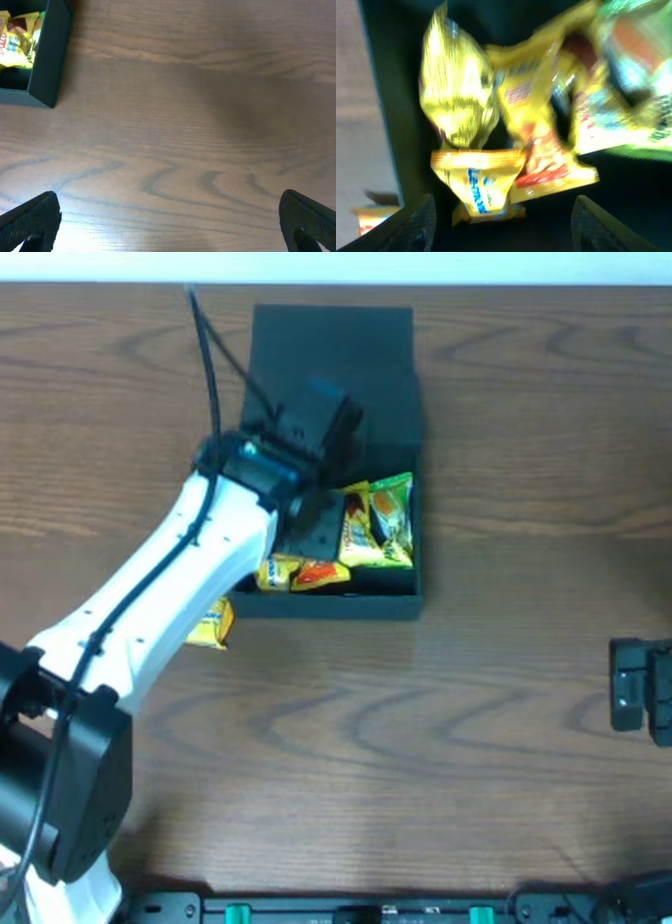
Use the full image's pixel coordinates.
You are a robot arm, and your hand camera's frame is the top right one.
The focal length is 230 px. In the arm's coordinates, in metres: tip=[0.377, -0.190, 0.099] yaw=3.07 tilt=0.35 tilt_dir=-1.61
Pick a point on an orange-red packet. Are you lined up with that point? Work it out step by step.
Orange-red packet: at (541, 158)
Spot straight below the gripper: (501, 163)
Offset right in the picture ≈ 0.027 m
Offset up in the picture ≈ 0.006 m
Picture right, in the arm's axes = (cos(yaw), sin(yaw)) = (cos(3.07), sin(3.07)) = (-0.997, 0.072)
Picture up, in the arm's axes = (-sin(yaw), cos(yaw)) = (-0.072, -0.997)
Move = offset right · picture right + offset up · picture up = 0.027 · (-0.997, 0.072) + 0.006 · (-0.072, -0.997) = (-0.027, -0.004) m
New position = tip + move = (0.377, -0.190) + (-0.027, -0.004) = (0.350, -0.194) m
Distance to move = √((-0.027)² + (-0.004)²) = 0.027 m
Lined up (within 0.02 m)? 0.027 ≥ 0.02, so no
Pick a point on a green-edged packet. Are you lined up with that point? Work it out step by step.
Green-edged packet: at (637, 91)
Spot straight below the gripper: (501, 163)
Offset right in the picture ≈ 0.103 m
Offset up in the picture ≈ 0.052 m
Picture right, in the arm's axes = (cos(yaw), sin(yaw)) = (cos(3.07), sin(3.07)) = (-0.997, 0.072)
Picture up, in the arm's axes = (-sin(yaw), cos(yaw)) = (-0.072, -0.997)
Move = offset right · picture right + offset up · picture up = 0.103 · (-0.997, 0.072) + 0.052 · (-0.072, -0.997) = (-0.106, -0.044) m
New position = tip + move = (0.377, -0.190) + (-0.106, -0.044) = (0.271, -0.234) m
Distance to move = √((-0.106)² + (-0.044)²) = 0.115 m
Lined up (within 0.02 m)? 0.115 ≥ 0.02, so no
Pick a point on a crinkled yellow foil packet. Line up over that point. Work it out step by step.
Crinkled yellow foil packet: at (457, 91)
Spot straight below the gripper: (501, 163)
Offset right in the picture ≈ -0.034 m
Offset up in the picture ≈ 0.051 m
Picture right, in the arm's axes = (cos(yaw), sin(yaw)) = (cos(3.07), sin(3.07)) = (-0.997, 0.072)
Picture up, in the arm's axes = (-sin(yaw), cos(yaw)) = (-0.072, -0.997)
Move = offset right · picture right + offset up · picture up = -0.034 · (-0.997, 0.072) + 0.051 · (-0.072, -0.997) = (0.030, -0.053) m
New position = tip + move = (0.377, -0.190) + (0.030, -0.053) = (0.407, -0.243) m
Distance to move = √(0.030² + (-0.053)²) = 0.061 m
Lined up already (within 0.02 m)? 0.061 ≥ 0.02, so no
